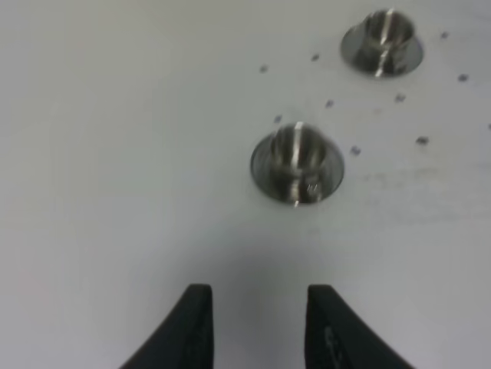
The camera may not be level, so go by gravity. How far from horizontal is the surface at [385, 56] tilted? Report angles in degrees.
45
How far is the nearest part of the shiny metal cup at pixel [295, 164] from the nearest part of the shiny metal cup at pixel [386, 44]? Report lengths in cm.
12.2
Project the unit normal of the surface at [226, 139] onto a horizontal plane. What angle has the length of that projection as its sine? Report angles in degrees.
0
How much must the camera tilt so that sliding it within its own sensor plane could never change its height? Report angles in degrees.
32
